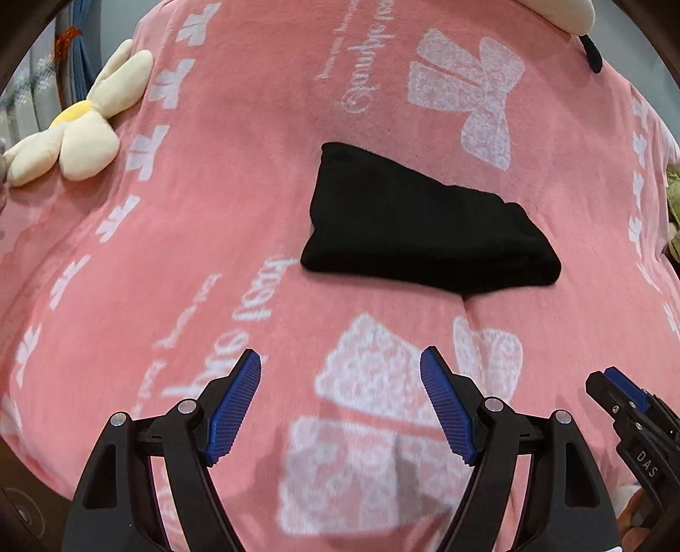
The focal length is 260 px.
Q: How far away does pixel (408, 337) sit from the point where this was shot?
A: Approx. 24cm.
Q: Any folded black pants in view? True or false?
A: True.
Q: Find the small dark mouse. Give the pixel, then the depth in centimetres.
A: Not in the image.
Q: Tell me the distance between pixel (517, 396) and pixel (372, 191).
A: Approx. 28cm.
